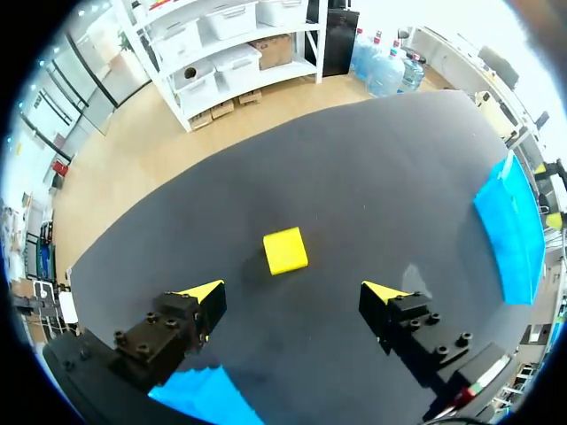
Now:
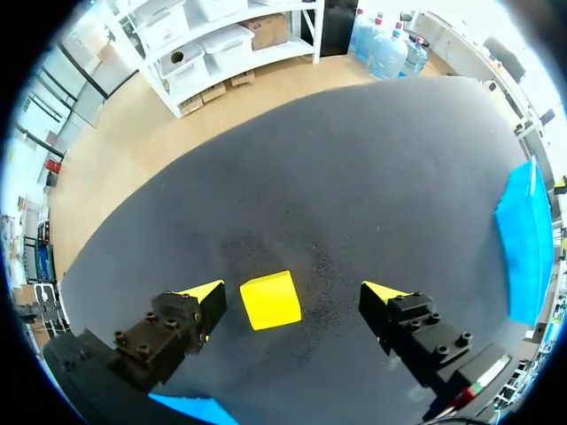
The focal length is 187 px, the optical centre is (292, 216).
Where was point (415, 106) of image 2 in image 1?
[398, 119]
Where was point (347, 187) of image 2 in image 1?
[341, 178]
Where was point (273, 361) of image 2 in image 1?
[284, 317]
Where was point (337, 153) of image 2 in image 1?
[333, 155]
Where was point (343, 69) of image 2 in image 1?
[344, 88]
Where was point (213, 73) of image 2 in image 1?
[222, 91]
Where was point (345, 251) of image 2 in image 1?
[340, 222]
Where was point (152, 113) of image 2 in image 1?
[162, 126]
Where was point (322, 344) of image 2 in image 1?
[326, 299]
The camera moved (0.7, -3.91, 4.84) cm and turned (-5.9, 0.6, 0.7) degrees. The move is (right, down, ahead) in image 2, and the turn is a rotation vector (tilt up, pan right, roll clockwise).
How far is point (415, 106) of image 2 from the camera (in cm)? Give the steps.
Same point in image 1: (398, 119)
Lens distortion: too large to triangulate
Estimated depth ≈ 16.2 cm
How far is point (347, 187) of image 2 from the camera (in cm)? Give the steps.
Same point in image 1: (341, 178)
Lens distortion: small
Corrected for the turn = (341, 178) rotated by (5.9, -0.6, -0.7) degrees = (340, 157)
Shift in y = 157 - 187 = -30 px
Pixels from centre = 157 - 216 = -59 px
Depth = (focal length * move down - pixels from centre * move ahead) / shift = (187 * (-3.91) - (-59) * 4.84) / (-30) = (-731.17 - (-285.56)) / (-30) = -445.61 / (-30) = 14.9 cm
